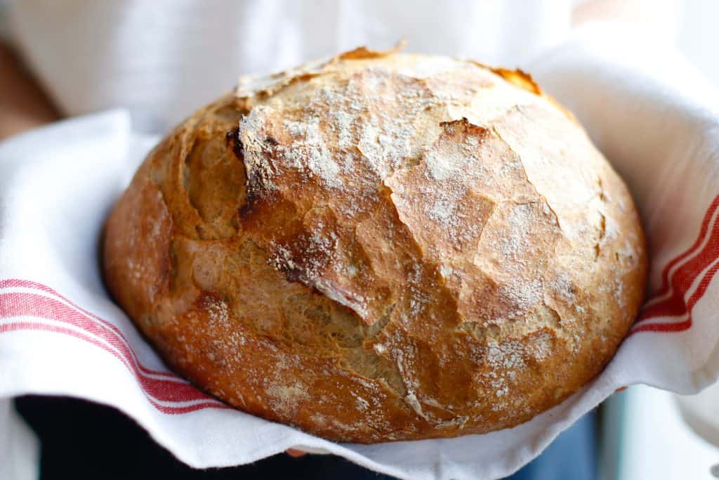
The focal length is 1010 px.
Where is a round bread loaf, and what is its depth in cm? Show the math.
Position in the image: (380, 251)
Opposite edges: (109, 242), (643, 256)
Size in the image = sqrt((643 - 109)^2 + (256 - 242)^2) = 534 px
Physical size ≈ 23.5 cm
Depth = focal length * physical size / size in the image = 1010 * 23.5 / 534 = 44.4 cm
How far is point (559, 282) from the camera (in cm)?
44.3
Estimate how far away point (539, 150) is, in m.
0.46
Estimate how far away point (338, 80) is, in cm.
47.7
